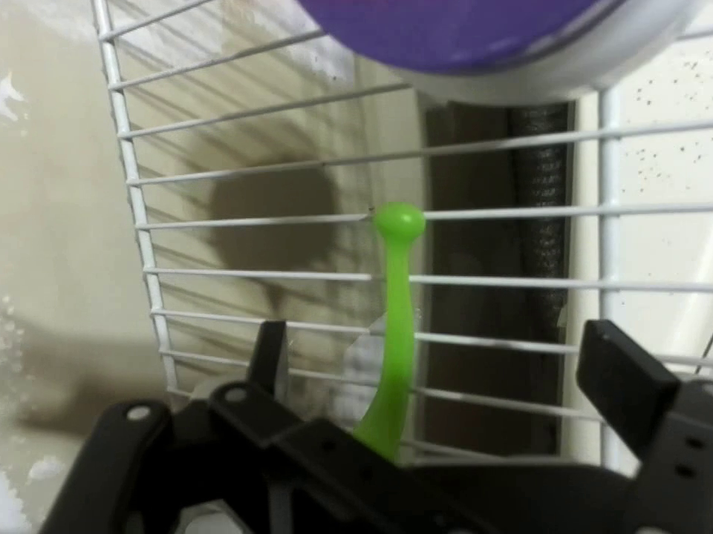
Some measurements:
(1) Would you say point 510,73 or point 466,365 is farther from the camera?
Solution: point 466,365
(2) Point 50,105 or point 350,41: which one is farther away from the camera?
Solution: point 50,105
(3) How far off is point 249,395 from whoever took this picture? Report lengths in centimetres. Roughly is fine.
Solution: 11
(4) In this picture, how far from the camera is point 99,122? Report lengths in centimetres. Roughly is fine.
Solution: 31
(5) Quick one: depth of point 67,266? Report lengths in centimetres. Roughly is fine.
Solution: 30
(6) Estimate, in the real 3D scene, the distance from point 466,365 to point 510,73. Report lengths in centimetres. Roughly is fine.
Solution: 81
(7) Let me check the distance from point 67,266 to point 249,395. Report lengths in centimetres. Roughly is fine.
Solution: 24
